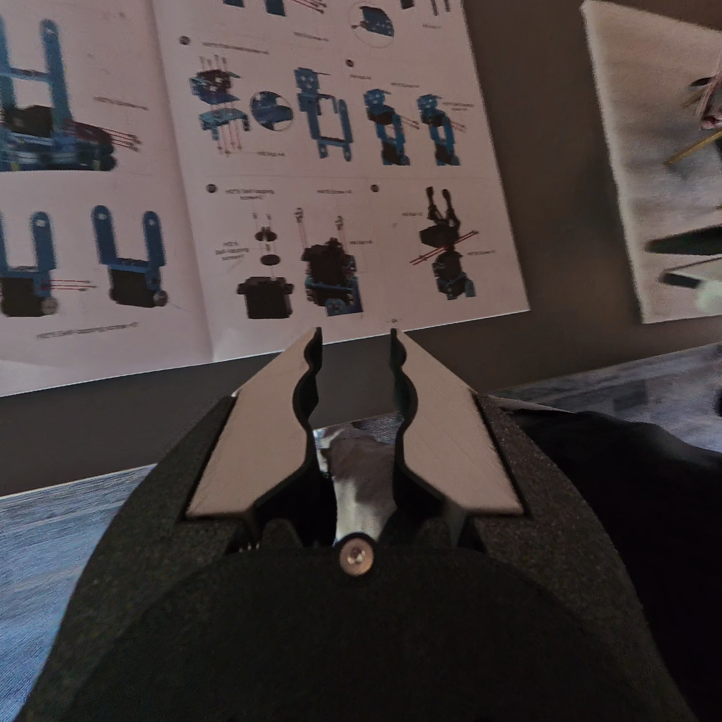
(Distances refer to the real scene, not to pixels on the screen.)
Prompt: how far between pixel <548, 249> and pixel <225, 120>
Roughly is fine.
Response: ~9 in.

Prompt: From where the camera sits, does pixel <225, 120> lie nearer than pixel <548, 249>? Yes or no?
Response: Yes.

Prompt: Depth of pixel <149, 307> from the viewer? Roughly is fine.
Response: ~6 in.

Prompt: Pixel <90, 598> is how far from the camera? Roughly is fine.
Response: ~2 in.

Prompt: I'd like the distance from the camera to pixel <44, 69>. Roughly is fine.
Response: ~6 in.

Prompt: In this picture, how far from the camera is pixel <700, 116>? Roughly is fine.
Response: ~11 in.

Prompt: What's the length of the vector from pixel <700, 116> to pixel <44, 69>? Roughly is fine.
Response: ~19 in.

